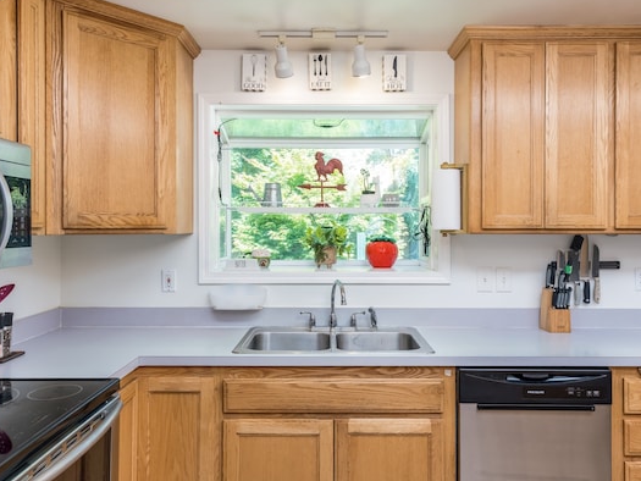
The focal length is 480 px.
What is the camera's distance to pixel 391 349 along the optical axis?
2.31 meters

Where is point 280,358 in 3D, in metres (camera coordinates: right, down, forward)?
(-0.15, 0.45, 1.84)

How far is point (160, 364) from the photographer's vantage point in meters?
1.86

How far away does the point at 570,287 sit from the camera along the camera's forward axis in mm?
2346

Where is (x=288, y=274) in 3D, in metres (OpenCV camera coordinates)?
(-0.16, 0.17, 2.47)

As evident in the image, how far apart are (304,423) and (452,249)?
1.15m

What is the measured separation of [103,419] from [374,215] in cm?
168

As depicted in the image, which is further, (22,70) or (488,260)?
(488,260)

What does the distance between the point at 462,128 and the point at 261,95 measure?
3.29 ft

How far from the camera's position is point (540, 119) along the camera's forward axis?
2.09 meters

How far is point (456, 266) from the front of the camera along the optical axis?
2.42 m

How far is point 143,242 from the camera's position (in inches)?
97.2

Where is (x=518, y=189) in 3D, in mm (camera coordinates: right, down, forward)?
(879, -225, 2103)

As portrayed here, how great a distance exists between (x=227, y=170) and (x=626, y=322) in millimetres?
2228

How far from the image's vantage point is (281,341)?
2355mm

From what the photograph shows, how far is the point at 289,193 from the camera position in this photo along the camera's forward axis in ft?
8.82

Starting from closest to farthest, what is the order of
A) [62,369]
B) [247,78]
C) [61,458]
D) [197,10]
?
[61,458] → [62,369] → [197,10] → [247,78]

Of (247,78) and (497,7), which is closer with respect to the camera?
(497,7)

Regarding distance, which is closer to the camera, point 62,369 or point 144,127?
point 62,369

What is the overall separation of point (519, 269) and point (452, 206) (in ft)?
1.74

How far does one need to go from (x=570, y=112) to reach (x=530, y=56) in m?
0.31

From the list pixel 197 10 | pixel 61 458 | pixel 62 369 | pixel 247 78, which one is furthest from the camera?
pixel 247 78

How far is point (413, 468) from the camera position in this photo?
5.93 feet
